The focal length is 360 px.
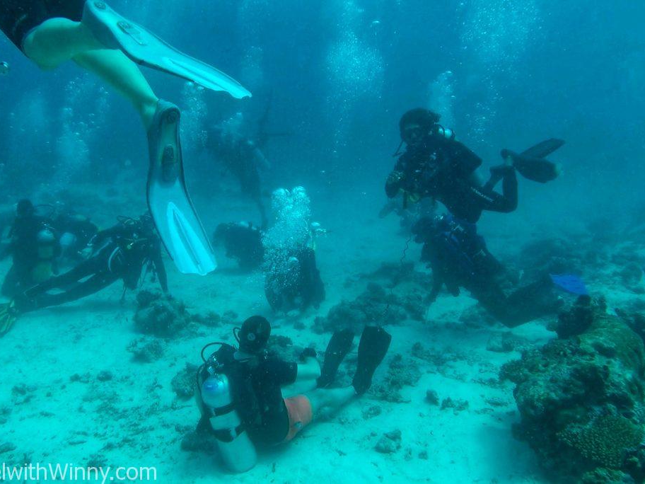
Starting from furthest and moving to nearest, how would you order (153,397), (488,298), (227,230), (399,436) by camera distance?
(227,230)
(488,298)
(153,397)
(399,436)

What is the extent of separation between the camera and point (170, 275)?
1047 centimetres

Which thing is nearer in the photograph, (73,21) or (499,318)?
(73,21)

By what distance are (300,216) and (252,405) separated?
40.5ft

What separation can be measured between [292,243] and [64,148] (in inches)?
1283

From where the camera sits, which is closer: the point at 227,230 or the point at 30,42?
the point at 30,42

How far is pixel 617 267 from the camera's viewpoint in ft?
35.2

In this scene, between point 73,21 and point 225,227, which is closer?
point 73,21

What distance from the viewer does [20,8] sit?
2689mm

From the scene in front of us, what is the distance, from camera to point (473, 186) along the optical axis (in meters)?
5.79

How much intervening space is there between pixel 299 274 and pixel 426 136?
3.98 m

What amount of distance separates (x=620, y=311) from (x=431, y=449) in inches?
138

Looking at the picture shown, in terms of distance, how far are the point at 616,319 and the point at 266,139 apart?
44.8ft

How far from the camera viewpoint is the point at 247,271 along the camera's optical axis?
10634 millimetres

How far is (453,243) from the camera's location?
6428 mm

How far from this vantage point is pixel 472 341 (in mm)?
6400

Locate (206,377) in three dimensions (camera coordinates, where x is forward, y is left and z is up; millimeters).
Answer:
(3686, 1195, -1385)

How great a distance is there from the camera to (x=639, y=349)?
4.11 metres

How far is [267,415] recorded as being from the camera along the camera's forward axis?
149 inches

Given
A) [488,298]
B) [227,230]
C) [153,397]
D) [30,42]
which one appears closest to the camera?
[30,42]

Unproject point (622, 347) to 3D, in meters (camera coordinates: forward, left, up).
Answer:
(3.91, -3.11, -1.10)

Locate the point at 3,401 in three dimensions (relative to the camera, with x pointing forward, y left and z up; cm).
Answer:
(487, 441, -220)

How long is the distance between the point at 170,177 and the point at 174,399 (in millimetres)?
3547
